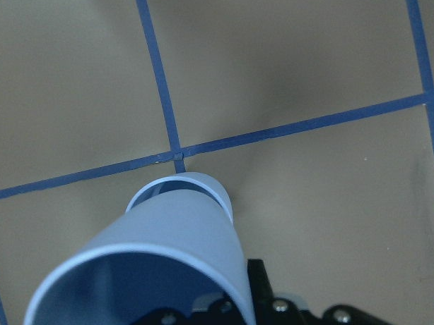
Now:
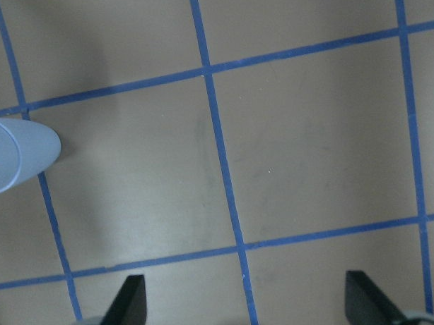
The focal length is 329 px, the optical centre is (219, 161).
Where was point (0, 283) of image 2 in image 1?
out of view
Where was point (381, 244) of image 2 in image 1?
out of view
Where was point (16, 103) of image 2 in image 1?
[168, 149]
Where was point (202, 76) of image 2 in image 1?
[423, 105]
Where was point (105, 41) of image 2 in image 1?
[290, 66]
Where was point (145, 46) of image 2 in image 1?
[344, 70]
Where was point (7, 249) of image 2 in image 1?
out of view
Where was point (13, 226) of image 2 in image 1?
hidden
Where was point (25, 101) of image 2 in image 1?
[180, 145]
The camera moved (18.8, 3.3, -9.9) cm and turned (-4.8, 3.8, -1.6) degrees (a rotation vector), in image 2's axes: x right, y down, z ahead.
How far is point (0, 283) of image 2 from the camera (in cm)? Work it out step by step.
In image 1: out of view, so can't triangulate
Estimated depth ≈ 46.6 cm
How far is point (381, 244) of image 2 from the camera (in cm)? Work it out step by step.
In image 1: out of view, so can't triangulate
Estimated depth ≈ 43.0 cm
